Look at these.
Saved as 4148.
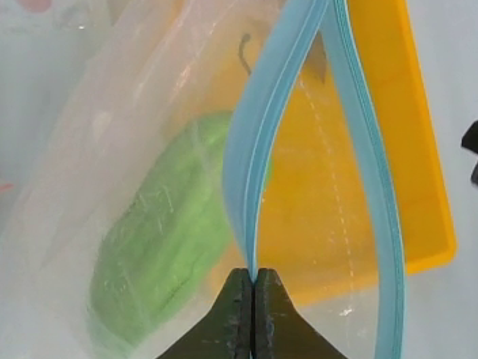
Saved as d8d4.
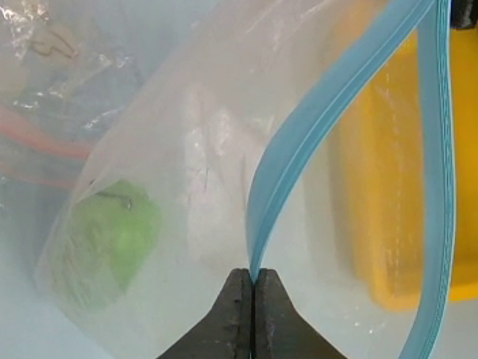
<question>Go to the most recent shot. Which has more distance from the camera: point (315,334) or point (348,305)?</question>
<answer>point (348,305)</answer>
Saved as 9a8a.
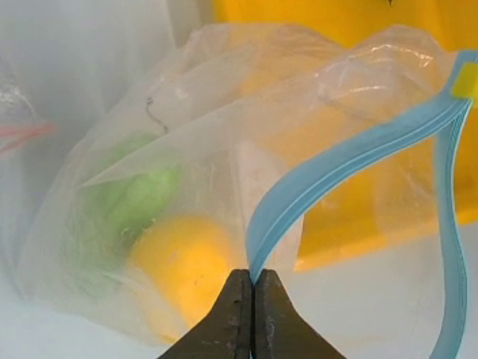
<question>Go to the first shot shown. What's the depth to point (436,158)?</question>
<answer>about 49.0 cm</answer>
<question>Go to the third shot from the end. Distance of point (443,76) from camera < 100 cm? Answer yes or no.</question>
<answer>yes</answer>
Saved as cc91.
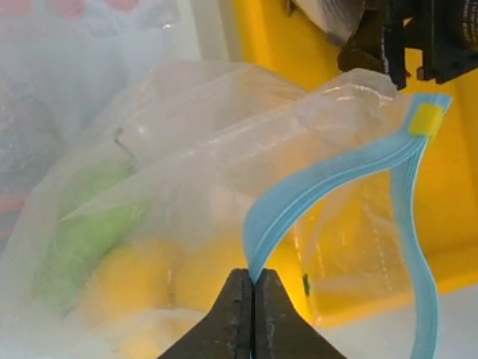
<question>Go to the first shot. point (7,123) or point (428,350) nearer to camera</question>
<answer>point (7,123)</answer>
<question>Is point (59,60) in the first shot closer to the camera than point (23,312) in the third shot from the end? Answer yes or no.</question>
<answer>no</answer>
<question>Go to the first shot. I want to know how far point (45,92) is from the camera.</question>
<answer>about 41.6 cm</answer>
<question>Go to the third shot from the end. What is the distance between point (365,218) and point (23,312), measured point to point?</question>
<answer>about 25.0 cm</answer>
